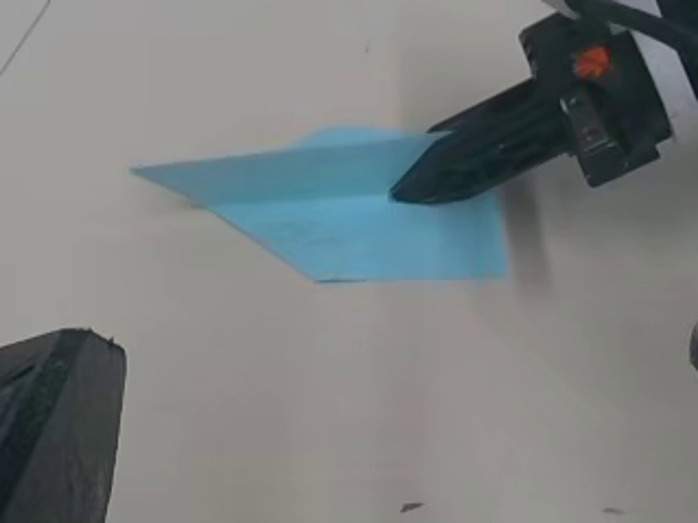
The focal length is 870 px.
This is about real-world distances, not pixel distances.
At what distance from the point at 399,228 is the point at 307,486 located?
0.119 meters

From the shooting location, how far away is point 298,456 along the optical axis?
0.276 metres

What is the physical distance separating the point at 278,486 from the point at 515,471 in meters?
0.074

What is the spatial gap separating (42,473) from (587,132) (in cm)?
25.9

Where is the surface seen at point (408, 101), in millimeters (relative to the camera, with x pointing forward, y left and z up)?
(400, -27, 73)

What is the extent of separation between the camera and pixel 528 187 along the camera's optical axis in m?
0.360

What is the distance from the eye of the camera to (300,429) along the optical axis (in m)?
0.283

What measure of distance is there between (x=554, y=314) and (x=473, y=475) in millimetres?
75

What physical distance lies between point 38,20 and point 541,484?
37.2 cm

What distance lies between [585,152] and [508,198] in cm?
6.0

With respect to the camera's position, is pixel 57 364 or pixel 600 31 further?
pixel 600 31

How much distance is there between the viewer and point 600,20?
0.897ft

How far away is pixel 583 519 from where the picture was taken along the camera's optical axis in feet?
0.844

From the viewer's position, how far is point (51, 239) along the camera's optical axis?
13.65 inches

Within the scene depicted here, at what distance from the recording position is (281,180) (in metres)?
0.355

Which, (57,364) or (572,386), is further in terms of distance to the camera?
(572,386)

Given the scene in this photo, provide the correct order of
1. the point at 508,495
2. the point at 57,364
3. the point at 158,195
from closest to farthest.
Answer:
the point at 57,364 < the point at 508,495 < the point at 158,195

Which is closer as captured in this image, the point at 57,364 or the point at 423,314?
the point at 57,364

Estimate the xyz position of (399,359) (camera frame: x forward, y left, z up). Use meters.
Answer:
(0.302, -0.017, -0.035)

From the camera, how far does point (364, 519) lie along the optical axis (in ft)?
0.854

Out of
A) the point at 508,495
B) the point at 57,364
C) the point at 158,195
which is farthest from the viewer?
the point at 158,195

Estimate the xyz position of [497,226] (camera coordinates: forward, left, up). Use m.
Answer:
(0.345, -0.059, 0.014)

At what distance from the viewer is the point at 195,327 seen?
315mm
